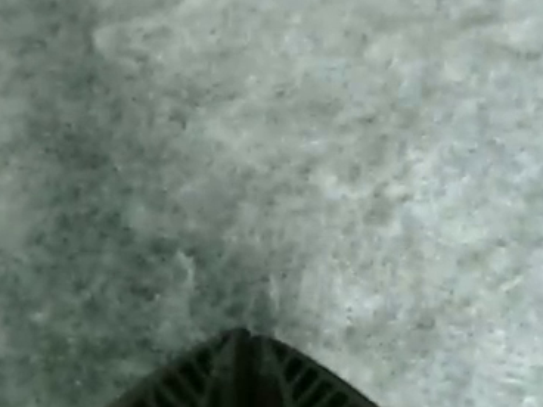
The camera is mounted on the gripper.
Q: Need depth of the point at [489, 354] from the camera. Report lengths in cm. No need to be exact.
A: About 13cm
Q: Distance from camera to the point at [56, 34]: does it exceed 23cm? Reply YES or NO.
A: NO
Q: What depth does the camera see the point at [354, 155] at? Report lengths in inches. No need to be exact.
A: About 5in
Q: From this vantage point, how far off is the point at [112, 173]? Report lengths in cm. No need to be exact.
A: About 14cm
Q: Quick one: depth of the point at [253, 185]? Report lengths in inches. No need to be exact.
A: About 5in
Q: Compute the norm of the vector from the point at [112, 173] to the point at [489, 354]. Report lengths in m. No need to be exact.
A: About 0.08m
